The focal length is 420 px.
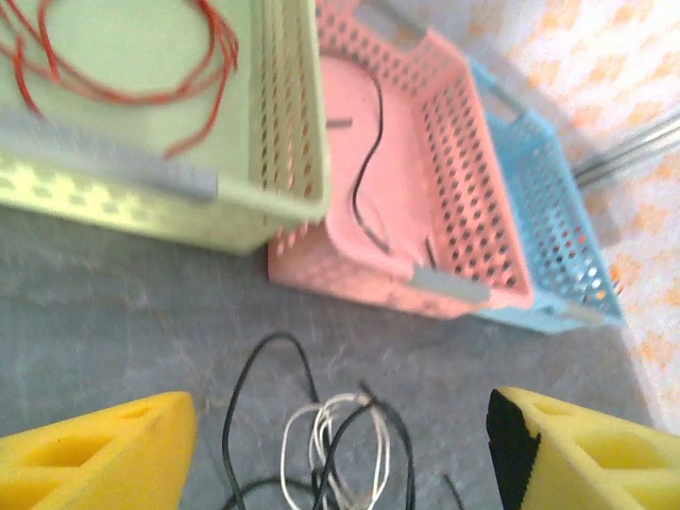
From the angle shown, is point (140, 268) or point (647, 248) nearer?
point (140, 268)

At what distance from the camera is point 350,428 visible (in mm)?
283

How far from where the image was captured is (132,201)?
0.202m

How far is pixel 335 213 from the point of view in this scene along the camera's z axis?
1.147ft

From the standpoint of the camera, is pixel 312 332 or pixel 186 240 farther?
pixel 312 332

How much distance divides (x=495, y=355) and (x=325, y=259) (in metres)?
0.264

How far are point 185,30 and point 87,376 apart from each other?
0.863ft

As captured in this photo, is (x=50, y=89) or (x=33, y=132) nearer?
(x=33, y=132)

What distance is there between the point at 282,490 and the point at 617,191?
809mm

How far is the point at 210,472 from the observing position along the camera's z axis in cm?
21.8

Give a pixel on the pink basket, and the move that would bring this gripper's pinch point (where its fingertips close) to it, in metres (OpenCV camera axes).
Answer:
(468, 171), offset (0.132, -0.119, 0.322)

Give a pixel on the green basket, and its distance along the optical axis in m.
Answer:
(292, 128), 0.271 m

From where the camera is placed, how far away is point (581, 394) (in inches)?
20.20

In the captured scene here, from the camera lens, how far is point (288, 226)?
0.234 meters

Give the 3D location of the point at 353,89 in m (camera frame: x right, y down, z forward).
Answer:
(0.019, -0.176, 0.440)

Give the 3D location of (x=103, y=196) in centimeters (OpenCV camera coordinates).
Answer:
(-11.0, -2.9, 19.7)

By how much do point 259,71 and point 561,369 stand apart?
0.473 meters

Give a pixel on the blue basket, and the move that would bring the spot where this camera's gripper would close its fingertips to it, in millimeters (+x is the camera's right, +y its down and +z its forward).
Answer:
[542,213], offset (279, -93, 469)

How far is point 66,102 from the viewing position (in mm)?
240

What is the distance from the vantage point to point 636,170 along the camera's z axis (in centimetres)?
75.0
